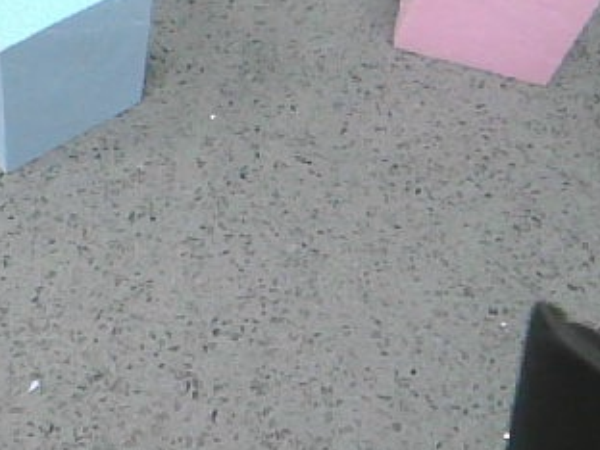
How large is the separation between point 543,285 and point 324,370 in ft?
0.281

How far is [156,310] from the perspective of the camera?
0.295 metres

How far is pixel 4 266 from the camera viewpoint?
0.292 metres

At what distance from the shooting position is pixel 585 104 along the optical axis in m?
0.388

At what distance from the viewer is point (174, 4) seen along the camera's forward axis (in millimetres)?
373

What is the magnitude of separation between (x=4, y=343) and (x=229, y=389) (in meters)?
0.069

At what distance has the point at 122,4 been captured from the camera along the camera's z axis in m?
0.292

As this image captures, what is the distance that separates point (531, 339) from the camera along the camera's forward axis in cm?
10.3

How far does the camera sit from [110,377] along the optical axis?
0.915 ft

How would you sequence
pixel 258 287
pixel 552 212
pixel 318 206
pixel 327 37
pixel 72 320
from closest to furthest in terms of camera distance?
pixel 72 320 → pixel 258 287 → pixel 318 206 → pixel 552 212 → pixel 327 37

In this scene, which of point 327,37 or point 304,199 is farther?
point 327,37

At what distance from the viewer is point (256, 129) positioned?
1.132 ft

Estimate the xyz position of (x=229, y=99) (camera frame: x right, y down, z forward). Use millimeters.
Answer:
(-26, -47, 351)

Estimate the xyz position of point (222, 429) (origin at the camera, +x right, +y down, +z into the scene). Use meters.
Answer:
(-0.023, 0.059, 0.278)

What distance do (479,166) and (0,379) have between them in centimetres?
18.8

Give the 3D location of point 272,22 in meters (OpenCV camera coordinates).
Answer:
(-0.011, -0.082, 0.379)

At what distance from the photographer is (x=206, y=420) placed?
279 mm

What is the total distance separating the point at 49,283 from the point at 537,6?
0.668 feet

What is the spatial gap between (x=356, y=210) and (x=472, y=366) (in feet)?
0.211

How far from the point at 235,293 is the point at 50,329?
6.0 cm

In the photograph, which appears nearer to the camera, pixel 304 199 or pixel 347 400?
pixel 347 400

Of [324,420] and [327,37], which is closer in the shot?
[324,420]

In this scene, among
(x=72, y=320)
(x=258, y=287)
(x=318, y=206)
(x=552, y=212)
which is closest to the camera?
(x=72, y=320)
